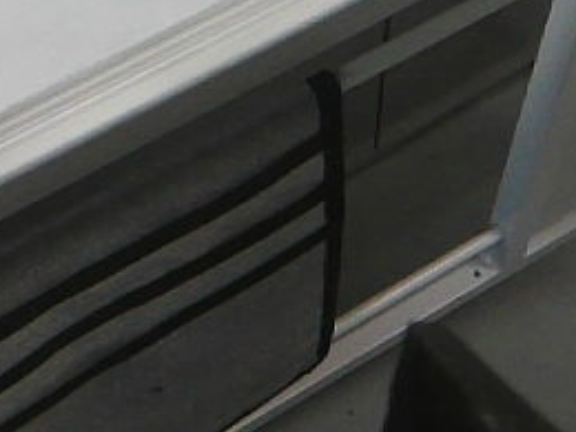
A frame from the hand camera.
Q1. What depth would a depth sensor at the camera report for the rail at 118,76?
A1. Roughly 31.5 centimetres.

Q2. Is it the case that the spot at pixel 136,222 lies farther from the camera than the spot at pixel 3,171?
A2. Yes.

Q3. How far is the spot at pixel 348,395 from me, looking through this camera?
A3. Close to 112.1 centimetres.

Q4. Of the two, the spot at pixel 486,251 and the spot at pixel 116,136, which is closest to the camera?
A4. The spot at pixel 116,136 sits closer.

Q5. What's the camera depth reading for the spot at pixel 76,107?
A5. 31.2 centimetres from the camera.

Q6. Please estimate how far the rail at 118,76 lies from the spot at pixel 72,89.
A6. Around 1.4 centimetres.

